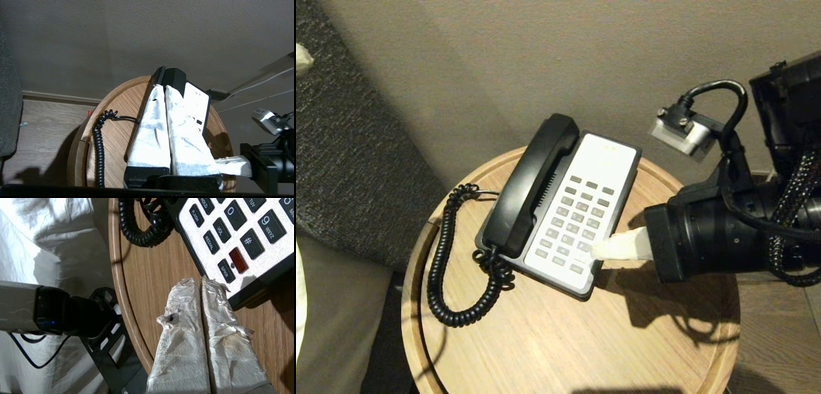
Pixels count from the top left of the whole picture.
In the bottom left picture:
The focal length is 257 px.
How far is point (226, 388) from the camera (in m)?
0.074
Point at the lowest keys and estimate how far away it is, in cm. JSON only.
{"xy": [211, 243], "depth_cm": 16.9}
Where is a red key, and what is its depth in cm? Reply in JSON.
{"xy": [238, 259], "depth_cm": 15.3}
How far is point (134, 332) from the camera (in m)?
0.317
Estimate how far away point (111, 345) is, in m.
0.560
